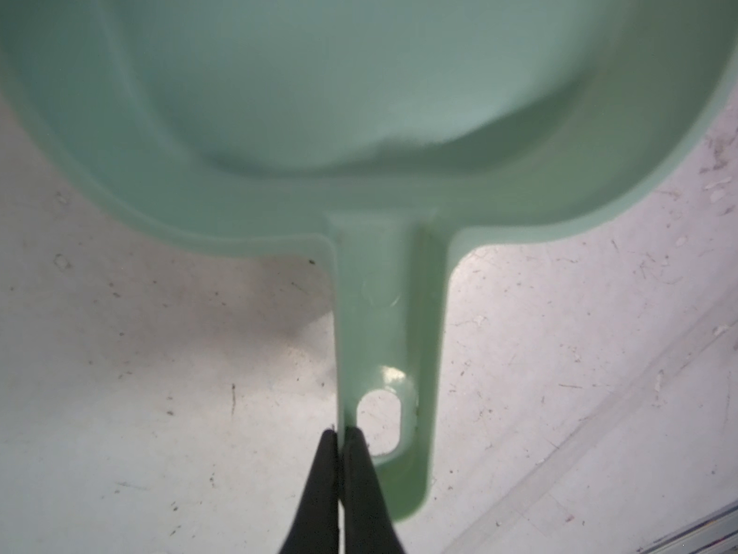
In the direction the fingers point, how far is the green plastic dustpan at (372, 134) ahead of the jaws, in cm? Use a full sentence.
Projected onto the approach axis, the distance from the fingertips to the green plastic dustpan at (372, 134) comes to 3.5 cm.
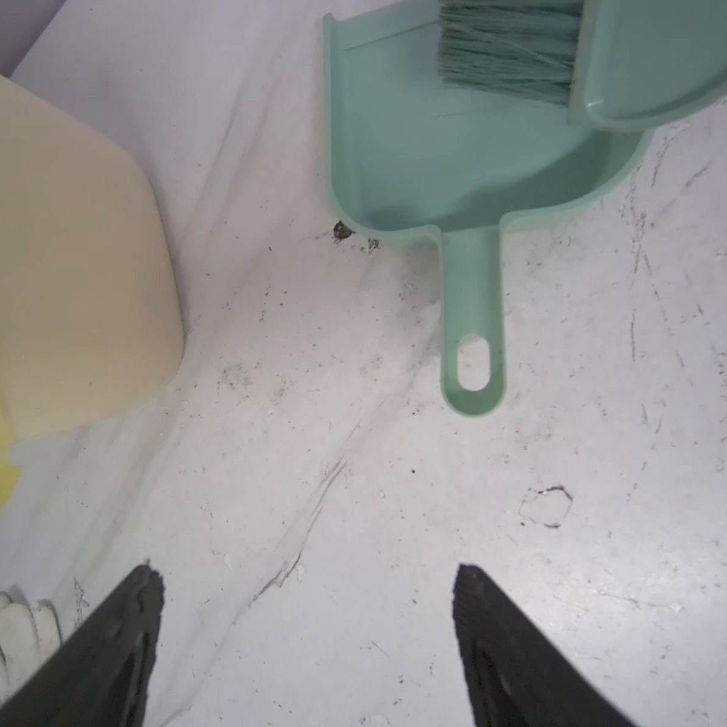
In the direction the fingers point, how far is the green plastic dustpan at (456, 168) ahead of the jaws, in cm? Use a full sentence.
Projected onto the approach axis, the distance from the fingertips to the green plastic dustpan at (456, 168) comes to 17.1 cm.
